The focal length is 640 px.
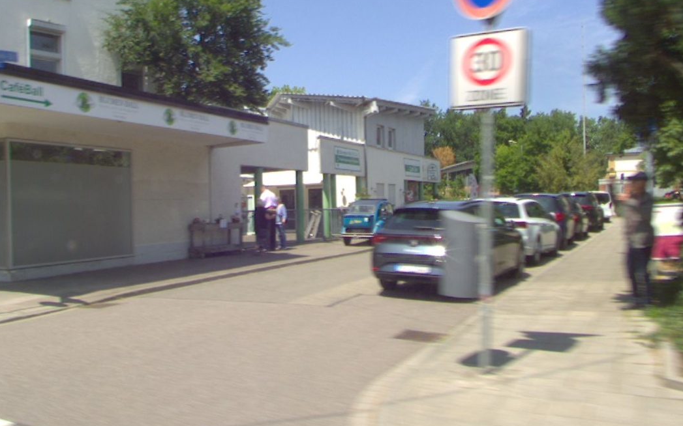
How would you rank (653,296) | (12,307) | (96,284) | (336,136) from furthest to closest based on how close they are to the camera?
(336,136) → (96,284) → (12,307) → (653,296)

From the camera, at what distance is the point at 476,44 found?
5.45m

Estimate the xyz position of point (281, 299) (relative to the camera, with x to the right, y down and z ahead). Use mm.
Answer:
(-961, 1305, 10026)

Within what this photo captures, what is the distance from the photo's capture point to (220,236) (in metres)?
18.3

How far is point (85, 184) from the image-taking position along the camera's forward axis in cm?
1365

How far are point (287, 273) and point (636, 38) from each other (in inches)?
354

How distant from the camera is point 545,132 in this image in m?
58.4

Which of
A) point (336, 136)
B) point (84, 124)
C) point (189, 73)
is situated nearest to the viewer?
point (84, 124)

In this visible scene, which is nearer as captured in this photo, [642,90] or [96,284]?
[642,90]

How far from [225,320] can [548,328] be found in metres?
3.82

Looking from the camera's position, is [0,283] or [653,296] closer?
[653,296]

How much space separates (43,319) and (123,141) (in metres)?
6.88

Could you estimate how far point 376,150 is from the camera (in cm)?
3387

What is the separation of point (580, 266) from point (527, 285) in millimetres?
3410

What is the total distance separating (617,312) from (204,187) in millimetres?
12111

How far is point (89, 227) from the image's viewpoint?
13713mm

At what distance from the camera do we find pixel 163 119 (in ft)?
42.1

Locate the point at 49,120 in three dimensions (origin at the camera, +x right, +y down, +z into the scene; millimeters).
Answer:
(-5596, -1714, 11731)

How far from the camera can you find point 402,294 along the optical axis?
10.3 metres

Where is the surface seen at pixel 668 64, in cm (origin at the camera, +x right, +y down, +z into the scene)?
(330, -146, 694)

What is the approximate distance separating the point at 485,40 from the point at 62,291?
8.53m

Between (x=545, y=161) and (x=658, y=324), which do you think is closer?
(x=658, y=324)

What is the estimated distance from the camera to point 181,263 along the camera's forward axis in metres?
15.9
